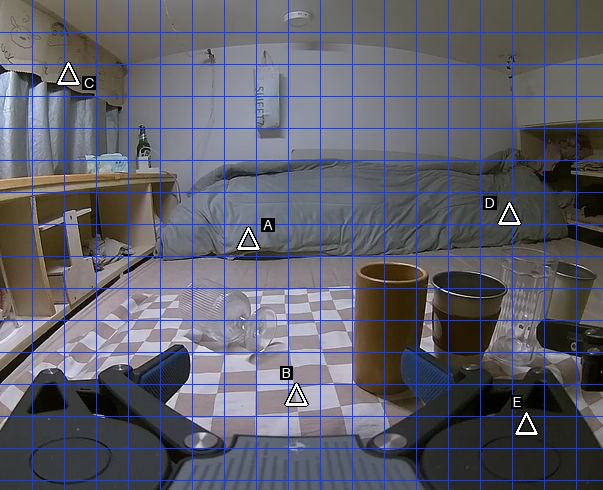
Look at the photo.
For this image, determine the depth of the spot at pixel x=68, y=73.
The camera sees the spot at pixel x=68, y=73 at a depth of 86.8 centimetres.
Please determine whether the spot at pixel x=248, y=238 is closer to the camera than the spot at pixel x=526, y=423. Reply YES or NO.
NO
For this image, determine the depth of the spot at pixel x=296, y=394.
In camera coordinates, the spot at pixel x=296, y=394 has a depth of 30.3 centimetres.
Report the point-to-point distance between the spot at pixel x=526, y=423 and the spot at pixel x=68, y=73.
The Euclidean distance from the spot at pixel x=526, y=423 to the spot at pixel x=68, y=73 measures 145.1 centimetres.
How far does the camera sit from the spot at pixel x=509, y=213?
In camera coordinates, the spot at pixel x=509, y=213 has a depth of 128.1 centimetres.
